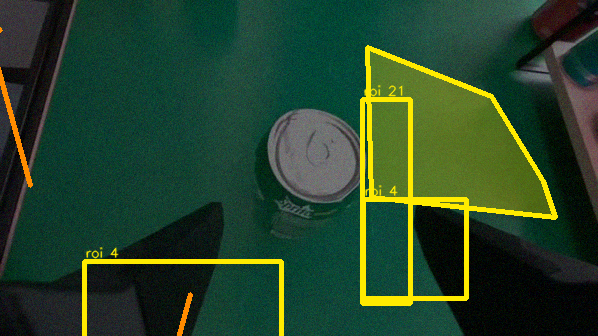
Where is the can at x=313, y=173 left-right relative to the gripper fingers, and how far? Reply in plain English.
The off-center distance of the can at x=313, y=173 from the gripper centerline is 2 millimetres to the left.
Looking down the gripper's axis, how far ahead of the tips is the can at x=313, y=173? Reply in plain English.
The gripper's remaining advance to be level with the can at x=313, y=173 is 50 millimetres.
